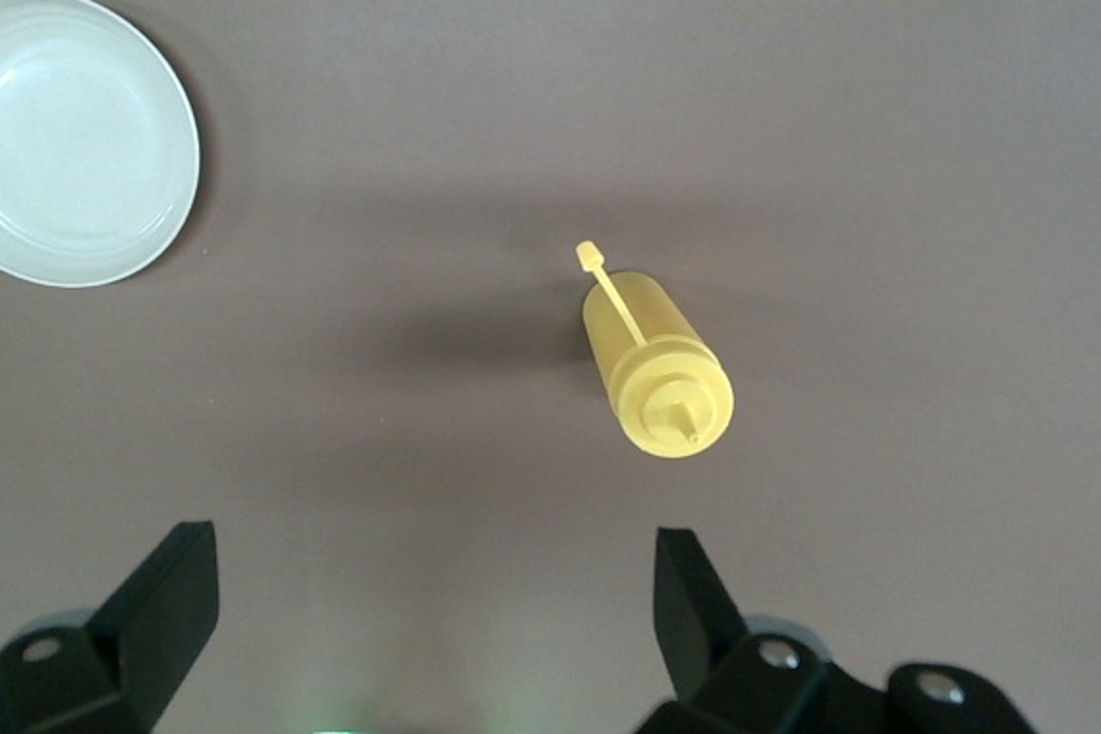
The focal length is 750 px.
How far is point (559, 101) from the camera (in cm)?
51.2
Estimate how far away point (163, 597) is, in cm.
12.5
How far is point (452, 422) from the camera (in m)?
0.575
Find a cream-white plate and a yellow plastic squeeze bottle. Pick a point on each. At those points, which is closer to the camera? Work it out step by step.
Cream-white plate: pixel (51, 140), depth ≈ 51.6 cm
Yellow plastic squeeze bottle: pixel (669, 387), depth ≈ 38.5 cm
Compare the depths: 38.5 < 51.6
Closer to the camera: yellow plastic squeeze bottle
